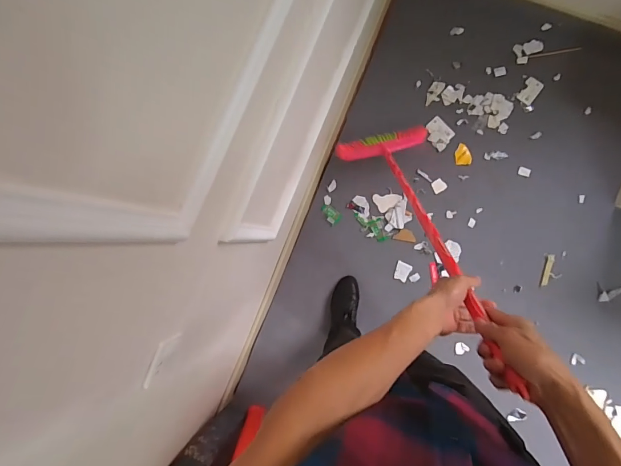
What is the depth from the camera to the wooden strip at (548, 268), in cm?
131.9
